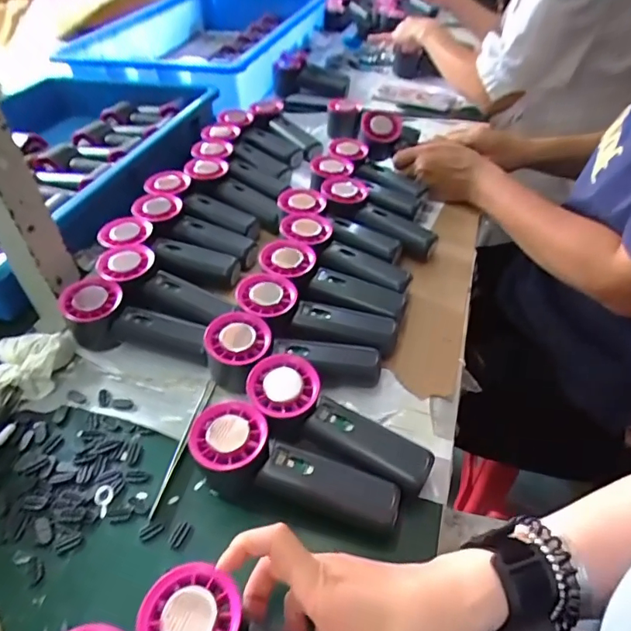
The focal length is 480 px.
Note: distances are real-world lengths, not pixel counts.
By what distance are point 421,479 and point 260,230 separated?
14.81 inches

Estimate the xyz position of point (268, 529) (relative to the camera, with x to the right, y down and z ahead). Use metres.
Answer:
(-0.028, 0.126, 0.285)

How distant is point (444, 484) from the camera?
38.3 cm

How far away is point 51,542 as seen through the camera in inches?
14.01

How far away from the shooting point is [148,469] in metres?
0.400

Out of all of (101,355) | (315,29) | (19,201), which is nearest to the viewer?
(19,201)

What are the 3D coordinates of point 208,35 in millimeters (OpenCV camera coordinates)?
(-297, -775, 1337)

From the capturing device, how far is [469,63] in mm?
1009

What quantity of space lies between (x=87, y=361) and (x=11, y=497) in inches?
5.48

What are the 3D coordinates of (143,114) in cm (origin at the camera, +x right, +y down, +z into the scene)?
(-29.9, -35.1, 84.3)

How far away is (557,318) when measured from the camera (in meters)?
0.614

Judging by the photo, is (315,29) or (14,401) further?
(315,29)

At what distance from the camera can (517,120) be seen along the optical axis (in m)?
0.973

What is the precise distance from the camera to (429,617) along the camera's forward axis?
0.260 metres

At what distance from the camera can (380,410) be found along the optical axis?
433 millimetres

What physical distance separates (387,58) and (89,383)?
997mm

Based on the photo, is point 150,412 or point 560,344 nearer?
point 150,412

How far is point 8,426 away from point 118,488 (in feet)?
0.398

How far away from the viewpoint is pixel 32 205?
0.447 meters

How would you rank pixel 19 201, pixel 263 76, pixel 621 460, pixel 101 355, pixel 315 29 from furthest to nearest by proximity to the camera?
pixel 315 29, pixel 263 76, pixel 621 460, pixel 101 355, pixel 19 201

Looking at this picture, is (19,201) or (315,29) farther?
(315,29)

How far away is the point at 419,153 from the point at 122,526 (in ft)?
1.860

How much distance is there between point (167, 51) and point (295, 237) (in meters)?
1.171
